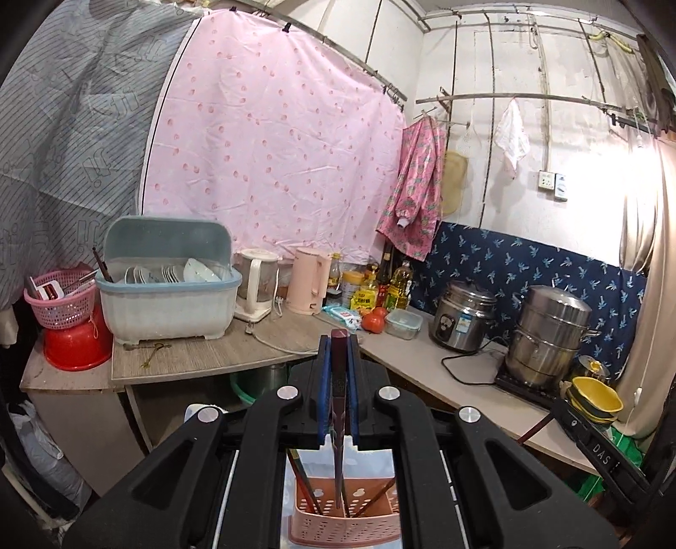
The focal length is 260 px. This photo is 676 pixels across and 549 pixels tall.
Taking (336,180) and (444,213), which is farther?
(444,213)

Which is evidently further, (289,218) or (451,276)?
(451,276)

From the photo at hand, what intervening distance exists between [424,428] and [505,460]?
0.03 m

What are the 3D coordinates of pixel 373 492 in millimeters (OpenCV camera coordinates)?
(50, 310, 272)

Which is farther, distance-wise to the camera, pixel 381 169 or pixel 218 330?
pixel 381 169

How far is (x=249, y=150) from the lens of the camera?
79.1cm

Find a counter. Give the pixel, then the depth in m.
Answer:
(203, 359), 0.570 m

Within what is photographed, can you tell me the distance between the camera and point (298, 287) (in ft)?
3.27

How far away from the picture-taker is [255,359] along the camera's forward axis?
642mm

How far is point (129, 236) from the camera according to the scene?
55.5 centimetres

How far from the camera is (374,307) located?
115.7 centimetres

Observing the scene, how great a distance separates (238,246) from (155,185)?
378mm

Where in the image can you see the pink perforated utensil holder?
(344,522)

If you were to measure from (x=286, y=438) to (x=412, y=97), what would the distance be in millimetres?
1866

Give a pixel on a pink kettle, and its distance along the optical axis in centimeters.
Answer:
(310,280), 97.9 centimeters

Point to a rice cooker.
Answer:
[462,320]

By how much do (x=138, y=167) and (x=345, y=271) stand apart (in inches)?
38.23

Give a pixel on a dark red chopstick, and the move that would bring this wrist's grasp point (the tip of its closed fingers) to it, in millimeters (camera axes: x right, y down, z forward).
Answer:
[338, 422], offset (0, 34, -24)

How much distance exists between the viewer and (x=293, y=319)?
0.94 m

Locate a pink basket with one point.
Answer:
(59, 304)

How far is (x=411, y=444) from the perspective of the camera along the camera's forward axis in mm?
52

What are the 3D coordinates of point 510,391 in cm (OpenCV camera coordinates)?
(58.7, 40.0, 68.2)

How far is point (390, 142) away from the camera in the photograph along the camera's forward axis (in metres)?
1.25
